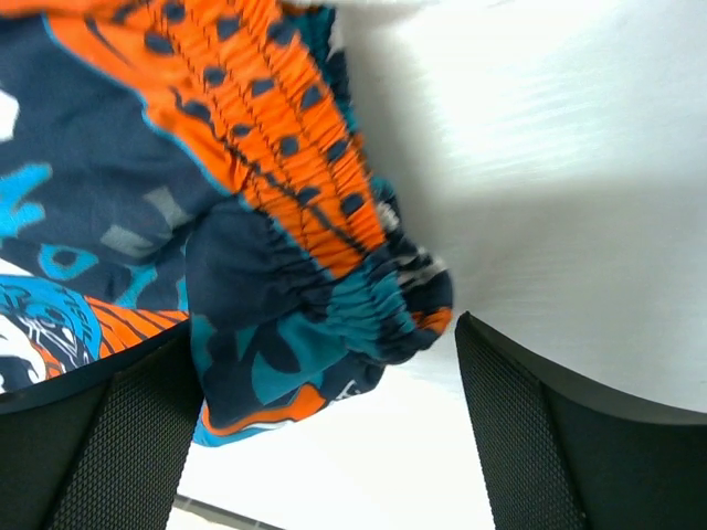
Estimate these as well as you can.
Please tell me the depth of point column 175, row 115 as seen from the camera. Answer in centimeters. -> About 10cm
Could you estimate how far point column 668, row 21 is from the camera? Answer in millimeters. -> About 87mm
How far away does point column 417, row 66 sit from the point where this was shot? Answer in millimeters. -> About 111mm
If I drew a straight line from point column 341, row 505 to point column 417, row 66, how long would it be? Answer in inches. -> About 11in
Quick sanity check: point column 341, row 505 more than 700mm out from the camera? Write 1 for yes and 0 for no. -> 0
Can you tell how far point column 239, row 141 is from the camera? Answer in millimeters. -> About 98mm
